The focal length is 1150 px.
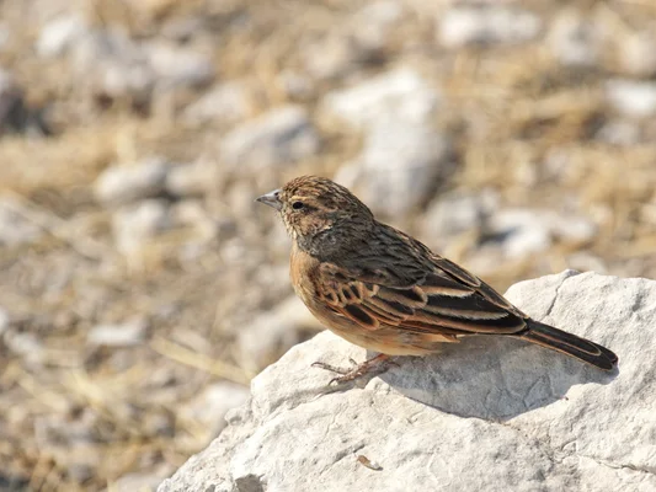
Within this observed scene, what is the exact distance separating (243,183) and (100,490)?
141 inches

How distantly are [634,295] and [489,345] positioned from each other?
27.0 inches

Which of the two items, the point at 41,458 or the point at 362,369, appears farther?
the point at 41,458

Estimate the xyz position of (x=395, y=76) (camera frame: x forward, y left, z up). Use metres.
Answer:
(11.15, -0.66, 1.64)

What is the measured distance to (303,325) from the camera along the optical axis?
8.29 metres

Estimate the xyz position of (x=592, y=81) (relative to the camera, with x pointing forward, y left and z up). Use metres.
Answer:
(10.74, -2.47, 1.53)

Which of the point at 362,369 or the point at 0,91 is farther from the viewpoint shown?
the point at 0,91

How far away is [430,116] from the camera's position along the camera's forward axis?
10.4m

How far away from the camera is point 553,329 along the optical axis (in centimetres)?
495

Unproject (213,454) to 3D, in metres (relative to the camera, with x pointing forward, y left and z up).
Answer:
(5.51, 0.55, -1.00)

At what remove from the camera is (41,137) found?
1128 cm

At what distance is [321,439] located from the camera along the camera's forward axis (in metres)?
5.00

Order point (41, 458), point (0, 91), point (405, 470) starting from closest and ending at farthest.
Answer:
point (405, 470) → point (41, 458) → point (0, 91)

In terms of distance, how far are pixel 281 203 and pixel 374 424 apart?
4.81 feet

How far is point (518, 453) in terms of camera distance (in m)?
4.76

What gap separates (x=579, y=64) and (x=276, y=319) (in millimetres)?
4283

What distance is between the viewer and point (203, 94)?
11602mm

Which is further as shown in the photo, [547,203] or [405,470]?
[547,203]

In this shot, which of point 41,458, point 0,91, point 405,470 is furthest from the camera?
point 0,91

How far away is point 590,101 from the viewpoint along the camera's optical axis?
1038 cm

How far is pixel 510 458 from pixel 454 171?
5.42m

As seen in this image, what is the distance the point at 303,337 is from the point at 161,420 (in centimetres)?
118

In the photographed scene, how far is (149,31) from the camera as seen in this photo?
41.3 ft
